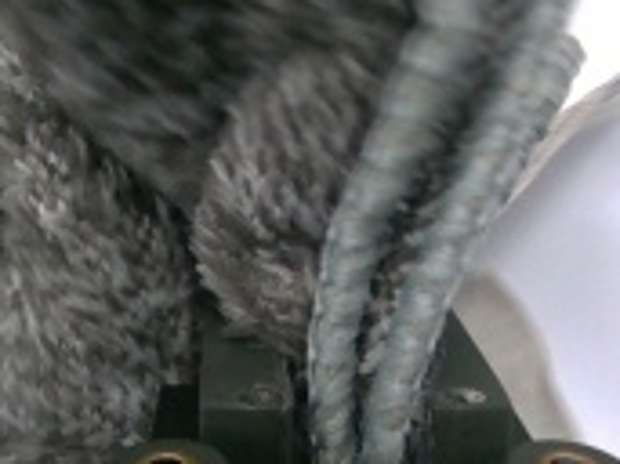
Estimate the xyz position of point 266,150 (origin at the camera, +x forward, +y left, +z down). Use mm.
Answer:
(84, 5, -8)

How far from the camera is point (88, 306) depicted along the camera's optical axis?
0.098m

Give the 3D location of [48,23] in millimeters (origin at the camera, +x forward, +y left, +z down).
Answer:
(87, 29, -23)

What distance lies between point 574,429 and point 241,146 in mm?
113

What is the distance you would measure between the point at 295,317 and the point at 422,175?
0.80 inches

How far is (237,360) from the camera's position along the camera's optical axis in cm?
8.4

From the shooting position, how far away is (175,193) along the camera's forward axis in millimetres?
95

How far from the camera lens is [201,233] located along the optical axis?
0.089m

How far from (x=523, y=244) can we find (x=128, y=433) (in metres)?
0.117

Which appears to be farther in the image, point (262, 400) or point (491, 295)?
point (491, 295)

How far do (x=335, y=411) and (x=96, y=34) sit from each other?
0.048 m

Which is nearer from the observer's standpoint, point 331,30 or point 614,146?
point 331,30

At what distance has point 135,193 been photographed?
0.098 metres

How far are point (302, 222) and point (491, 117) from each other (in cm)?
2.1

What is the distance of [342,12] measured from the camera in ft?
0.263

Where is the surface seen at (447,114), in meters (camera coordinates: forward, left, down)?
(0.079, -0.013, -0.011)

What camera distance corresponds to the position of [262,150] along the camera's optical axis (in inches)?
3.30

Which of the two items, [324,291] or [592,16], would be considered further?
[592,16]

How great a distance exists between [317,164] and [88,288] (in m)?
0.035

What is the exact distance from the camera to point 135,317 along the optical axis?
0.098 m

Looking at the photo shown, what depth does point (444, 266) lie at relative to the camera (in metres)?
0.079
